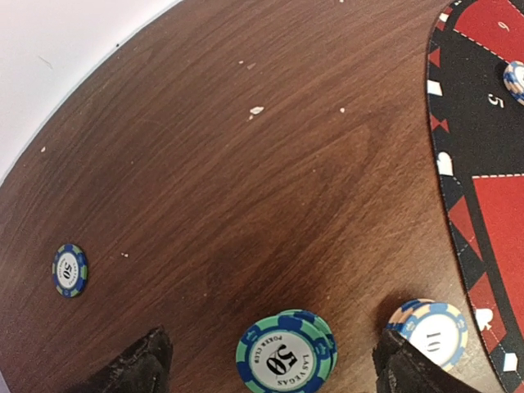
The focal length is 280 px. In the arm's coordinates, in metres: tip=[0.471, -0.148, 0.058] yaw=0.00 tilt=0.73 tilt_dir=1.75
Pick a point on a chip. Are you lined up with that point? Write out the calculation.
Chip: pixel (70, 265)
Going straight down, the gripper lands at: (276, 341)
Error right in the picture ≈ -0.158 m
Error up in the picture ≈ 0.027 m
Picture right, in the arm's axes = (cos(yaw), sin(yaw)) = (cos(0.00), sin(0.00)) = (1.000, 0.000)
Picture up, in the arm's axes = (-sin(yaw), cos(yaw)) = (0.000, 1.000)
Move = error right × picture right + error up × picture up = -0.158 × (1.000, 0.000) + 0.027 × (0.000, 1.000) = (-0.158, 0.027) m
Goal = tip + move = (0.471, -0.148) + (-0.158, 0.027) = (0.313, -0.121) m
Distance to move = √((-0.158)² + 0.027²) = 0.160 m
Lined up (within 0.02 m)? 0.160 ≥ 0.02, so no
